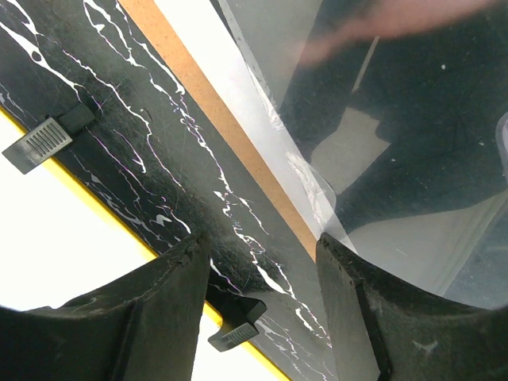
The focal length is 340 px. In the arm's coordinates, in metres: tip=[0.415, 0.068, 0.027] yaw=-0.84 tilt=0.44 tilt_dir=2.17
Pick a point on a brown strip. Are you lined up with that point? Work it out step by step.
Brown strip: pixel (184, 67)
Where the gripper would land: (273, 216)
Offset right in the picture ≈ -0.033 m
Offset up in the picture ≈ 0.065 m
Picture right, in the arm's axes = (cos(yaw), sin(yaw)) = (cos(-0.84), sin(-0.84)) = (0.667, -0.745)
Picture up, in the arm's axes = (-sin(yaw), cos(yaw)) = (0.745, 0.667)
Move = offset right × picture right + offset up × picture up = -0.033 × (0.667, -0.745) + 0.065 × (0.745, 0.667) = (0.026, 0.068) m
Target = tip + move = (0.415, 0.068) + (0.026, 0.068) = (0.441, 0.136) m
Length of the move = √(0.026² + 0.068²) = 0.073 m
Lined up (within 0.02 m)? 0.073 ≥ 0.02, so no
